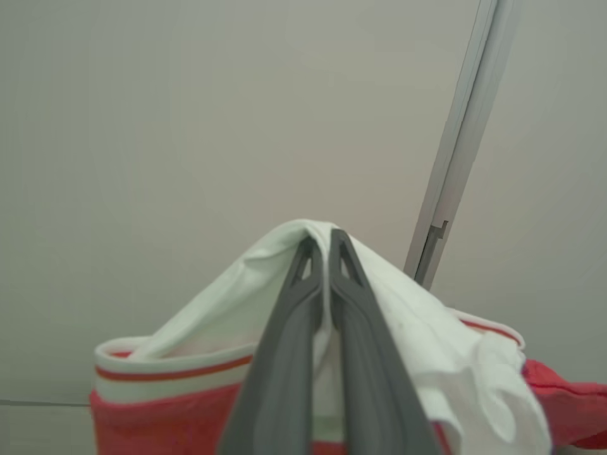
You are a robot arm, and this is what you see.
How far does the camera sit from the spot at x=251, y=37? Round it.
43 centimetres
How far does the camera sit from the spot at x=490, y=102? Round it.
48 centimetres
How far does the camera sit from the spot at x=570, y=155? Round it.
52 centimetres
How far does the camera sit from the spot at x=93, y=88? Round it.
43 centimetres
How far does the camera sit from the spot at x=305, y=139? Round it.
48 centimetres
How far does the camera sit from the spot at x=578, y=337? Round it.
67 centimetres
